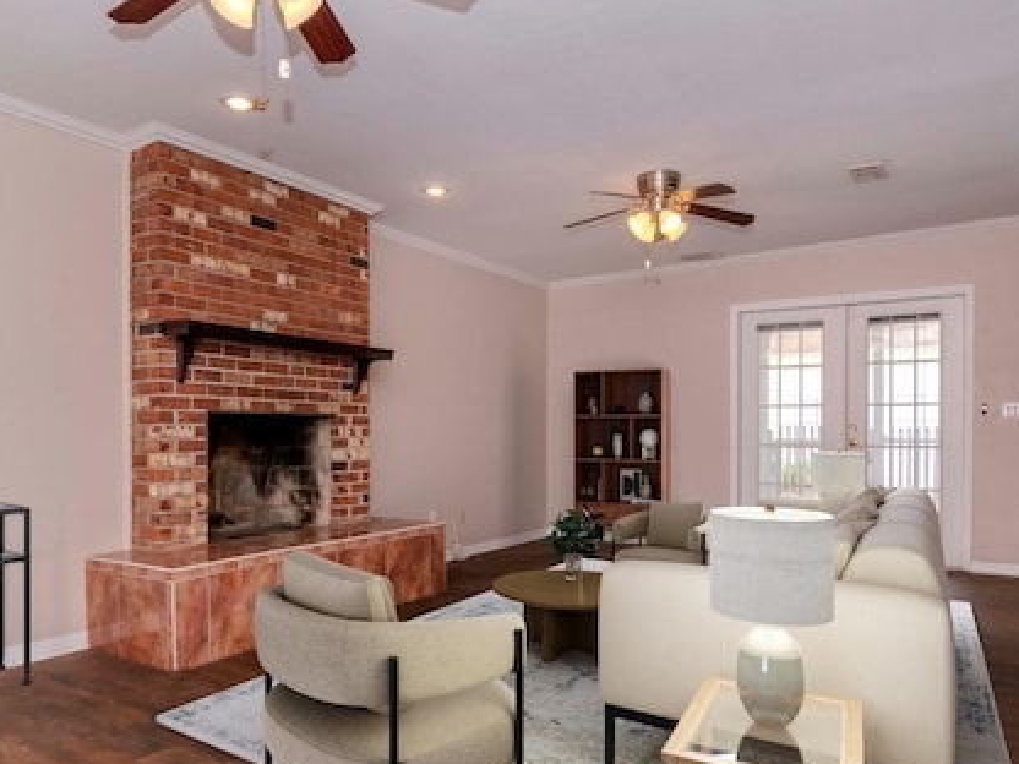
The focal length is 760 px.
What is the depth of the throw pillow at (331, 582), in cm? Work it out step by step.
Edge pixels: (280, 573), (397, 610)
True span ≈ 32.1 cm
Apparent span = sqrt((397 - 280)^2 + (610 - 573)^2) = 123 px
Distance = focal length * true span / apparent span = 760 * 32.1 / 123 = 198.3 cm
